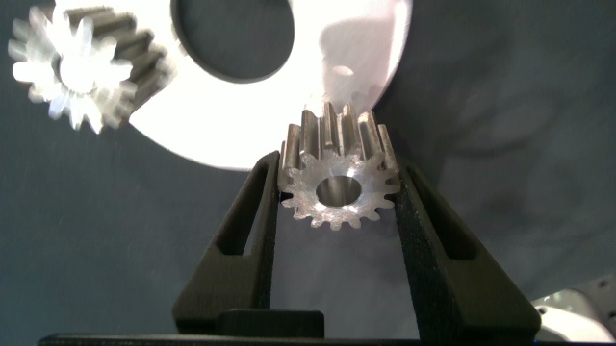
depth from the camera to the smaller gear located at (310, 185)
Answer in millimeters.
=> around 104 mm
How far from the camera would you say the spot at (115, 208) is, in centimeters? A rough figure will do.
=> around 19 cm
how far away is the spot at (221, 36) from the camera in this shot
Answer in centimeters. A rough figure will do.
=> around 13 cm
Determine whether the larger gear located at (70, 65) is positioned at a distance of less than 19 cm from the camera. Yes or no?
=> yes
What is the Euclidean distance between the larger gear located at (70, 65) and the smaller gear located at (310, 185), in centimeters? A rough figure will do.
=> around 9 cm
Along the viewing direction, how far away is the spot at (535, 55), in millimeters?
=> around 139 mm
